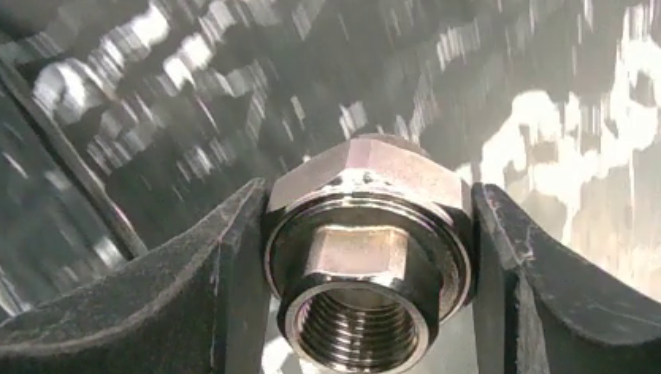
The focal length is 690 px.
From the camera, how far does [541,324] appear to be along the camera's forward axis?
3.00 inches

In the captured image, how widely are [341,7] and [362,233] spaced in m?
0.288

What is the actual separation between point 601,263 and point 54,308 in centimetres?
30.7

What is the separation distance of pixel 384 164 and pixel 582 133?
0.253m

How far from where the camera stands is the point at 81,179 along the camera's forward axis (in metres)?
0.412

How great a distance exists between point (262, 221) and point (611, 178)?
0.865 feet

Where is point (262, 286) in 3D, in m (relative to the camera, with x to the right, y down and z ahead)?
(-0.012, 0.018, 0.135)

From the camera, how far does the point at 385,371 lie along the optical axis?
131 mm

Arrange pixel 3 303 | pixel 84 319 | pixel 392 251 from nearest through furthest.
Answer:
pixel 84 319 < pixel 392 251 < pixel 3 303

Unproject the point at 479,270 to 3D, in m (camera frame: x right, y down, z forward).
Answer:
(0.028, 0.016, 0.129)

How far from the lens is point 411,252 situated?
12.3 centimetres

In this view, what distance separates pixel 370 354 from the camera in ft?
0.435

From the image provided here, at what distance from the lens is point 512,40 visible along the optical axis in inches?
14.37

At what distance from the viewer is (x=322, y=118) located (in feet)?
1.258

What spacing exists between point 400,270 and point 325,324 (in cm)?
2.3

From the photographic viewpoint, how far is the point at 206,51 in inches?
15.90

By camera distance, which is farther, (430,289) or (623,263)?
(623,263)

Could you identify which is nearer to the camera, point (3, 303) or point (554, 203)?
point (554, 203)

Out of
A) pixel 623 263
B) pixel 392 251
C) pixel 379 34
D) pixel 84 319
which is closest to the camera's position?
pixel 84 319

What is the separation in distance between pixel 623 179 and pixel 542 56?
0.258ft

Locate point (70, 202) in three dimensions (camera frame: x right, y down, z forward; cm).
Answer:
(-14.6, 0.7, 41.2)

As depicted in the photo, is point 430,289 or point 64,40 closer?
point 430,289

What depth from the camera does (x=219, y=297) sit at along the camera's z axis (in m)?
0.104
